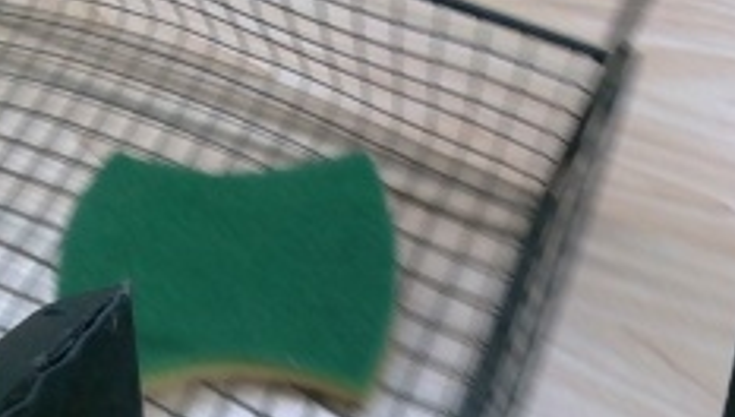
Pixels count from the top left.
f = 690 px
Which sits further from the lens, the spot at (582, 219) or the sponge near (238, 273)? The spot at (582, 219) is further away.
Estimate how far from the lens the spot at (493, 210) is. 24.0cm.
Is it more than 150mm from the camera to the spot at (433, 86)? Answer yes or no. Yes
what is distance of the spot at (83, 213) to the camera About 21.5cm from the camera.
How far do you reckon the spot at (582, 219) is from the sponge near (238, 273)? Roughly 11.9cm in a straight line.
